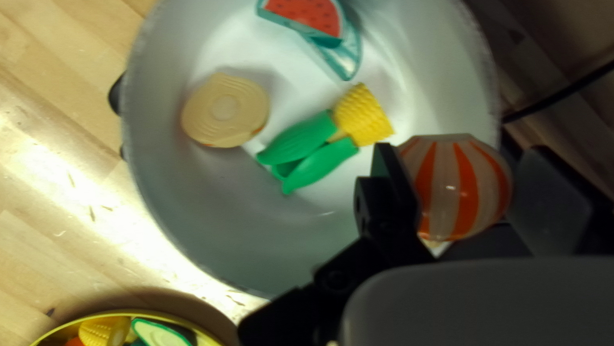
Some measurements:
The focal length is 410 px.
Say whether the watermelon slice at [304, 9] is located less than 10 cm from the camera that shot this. nope
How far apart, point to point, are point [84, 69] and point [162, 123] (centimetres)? 15.5 cm
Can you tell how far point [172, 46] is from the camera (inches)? 8.5 in
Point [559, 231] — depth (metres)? 0.129 m
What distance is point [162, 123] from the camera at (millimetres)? 231 mm
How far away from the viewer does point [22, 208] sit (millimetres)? 356 mm
